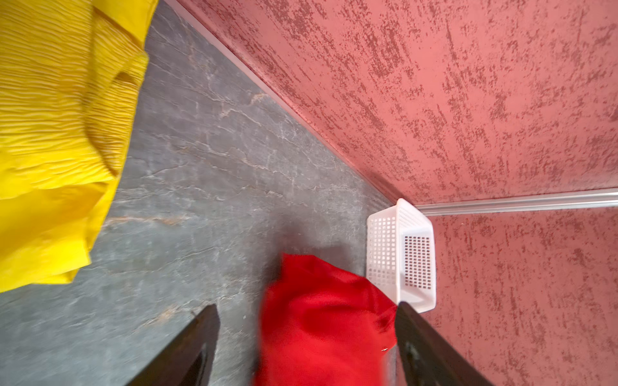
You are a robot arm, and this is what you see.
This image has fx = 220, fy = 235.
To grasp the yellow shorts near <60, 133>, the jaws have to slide left.
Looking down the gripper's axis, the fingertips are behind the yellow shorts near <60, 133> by 0.11 m.
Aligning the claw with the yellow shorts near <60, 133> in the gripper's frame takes 0.19 m to the left and 0.05 m up.
